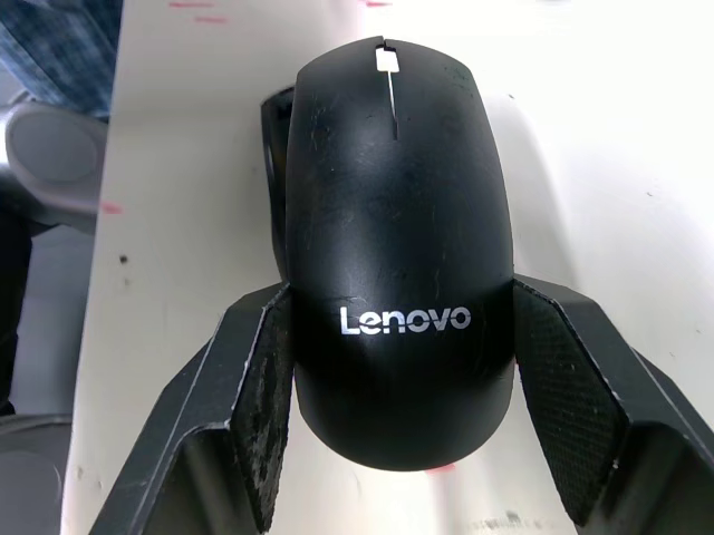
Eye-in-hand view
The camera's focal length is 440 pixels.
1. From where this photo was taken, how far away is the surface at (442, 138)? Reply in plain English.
The range from the camera to the surface at (442, 138) is 99 mm.
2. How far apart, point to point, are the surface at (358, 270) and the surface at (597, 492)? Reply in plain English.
The distance from the surface at (358, 270) to the surface at (597, 492) is 53 mm.
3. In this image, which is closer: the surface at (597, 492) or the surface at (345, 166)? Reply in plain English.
Between the surface at (597, 492) and the surface at (345, 166), the one that comes first in depth is the surface at (597, 492).
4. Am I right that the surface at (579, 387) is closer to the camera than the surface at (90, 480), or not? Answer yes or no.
Yes
